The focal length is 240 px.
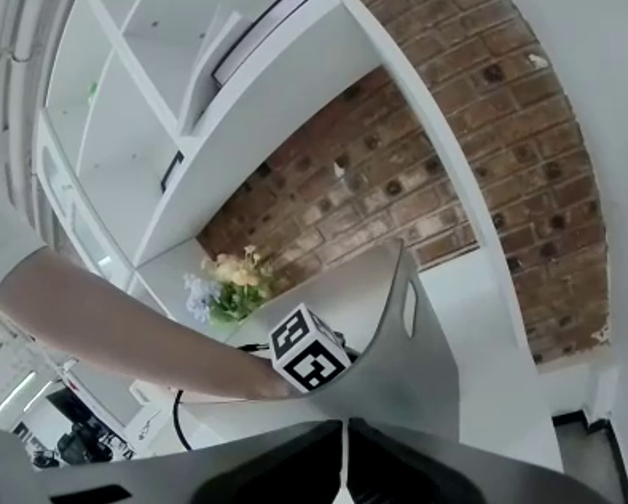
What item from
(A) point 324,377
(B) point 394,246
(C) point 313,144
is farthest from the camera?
(C) point 313,144

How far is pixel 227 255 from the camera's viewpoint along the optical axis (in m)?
0.734

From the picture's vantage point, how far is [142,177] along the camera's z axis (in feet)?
2.319

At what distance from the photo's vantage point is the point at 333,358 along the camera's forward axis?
23.8cm

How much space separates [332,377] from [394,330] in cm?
11.9

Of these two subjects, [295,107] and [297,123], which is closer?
[295,107]

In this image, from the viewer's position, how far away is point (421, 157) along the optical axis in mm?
499

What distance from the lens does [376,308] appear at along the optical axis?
0.374 meters

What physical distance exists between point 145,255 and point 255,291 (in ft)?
0.985

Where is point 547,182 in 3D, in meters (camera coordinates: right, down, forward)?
(0.497, -0.181, 0.393)

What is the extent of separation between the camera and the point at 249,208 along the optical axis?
73.8 cm

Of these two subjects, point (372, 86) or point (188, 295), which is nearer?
point (372, 86)

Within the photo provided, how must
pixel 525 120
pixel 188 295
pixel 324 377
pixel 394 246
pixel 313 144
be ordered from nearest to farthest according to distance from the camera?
pixel 324 377 < pixel 394 246 < pixel 525 120 < pixel 313 144 < pixel 188 295

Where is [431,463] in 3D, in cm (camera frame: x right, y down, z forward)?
(3.5, 6.4, 5.1)

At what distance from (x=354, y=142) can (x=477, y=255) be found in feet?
1.292

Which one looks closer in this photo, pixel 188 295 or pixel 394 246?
pixel 394 246

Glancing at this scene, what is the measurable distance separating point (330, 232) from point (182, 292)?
44.9 cm

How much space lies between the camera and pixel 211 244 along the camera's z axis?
87.1 centimetres

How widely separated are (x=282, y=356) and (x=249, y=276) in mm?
405

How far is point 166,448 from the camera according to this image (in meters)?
0.963

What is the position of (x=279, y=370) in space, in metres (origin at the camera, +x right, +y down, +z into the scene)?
(-0.039, 0.125, 0.237)

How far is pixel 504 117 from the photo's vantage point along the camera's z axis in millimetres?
394

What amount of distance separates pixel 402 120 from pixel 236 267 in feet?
1.740
